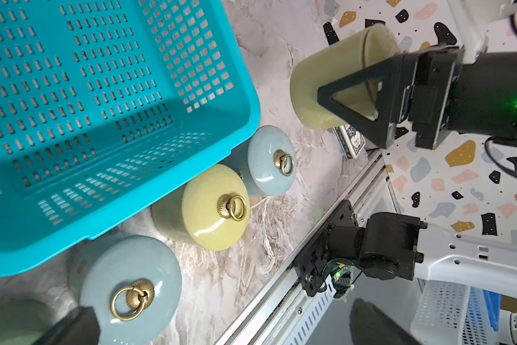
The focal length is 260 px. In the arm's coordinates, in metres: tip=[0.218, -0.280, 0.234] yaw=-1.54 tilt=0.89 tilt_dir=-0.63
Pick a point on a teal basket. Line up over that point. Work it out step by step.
Teal basket: pixel (49, 101)
Spot straight below the gripper: (118, 267)
Error right in the image ≈ -0.054 m
Error up in the image ≈ 0.139 m
Image right, in the arm's axes = (cos(yaw), sin(yaw)) = (cos(-1.54), sin(-1.54)) = (0.031, -1.000)
Image up, in the arm's axes = (-sin(yaw), cos(yaw)) = (1.000, 0.031)
Move = error right × image right + error up × image up = -0.054 × (0.031, -1.000) + 0.139 × (1.000, 0.031) = (0.137, 0.058) m
New position = tip + move = (0.218, -0.280) + (0.137, 0.058) = (0.355, -0.222) m
Distance to move = √(0.137² + 0.058²) = 0.149 m
Already lined up (within 0.02 m)? 0.149 ≥ 0.02, so no
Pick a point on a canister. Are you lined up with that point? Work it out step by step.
Canister: pixel (201, 216)
Spot straight below the gripper: (118, 267)
Error right in the image ≈ 0.070 m
Error up in the image ≈ 0.036 m
Image right, in the arm's axes = (cos(yaw), sin(yaw)) = (cos(-1.54), sin(-1.54)) = (0.031, -1.000)
Image up, in the arm's axes = (-sin(yaw), cos(yaw)) = (1.000, 0.031)
Move = error right × image right + error up × image up = 0.070 × (0.031, -1.000) + 0.036 × (1.000, 0.031) = (0.038, -0.069) m
New position = tip + move = (0.218, -0.280) + (0.038, -0.069) = (0.256, -0.349) m
Distance to move = √(0.038² + (-0.069)²) = 0.079 m
Lined up (within 0.02 m)? 0.079 ≥ 0.02, so no
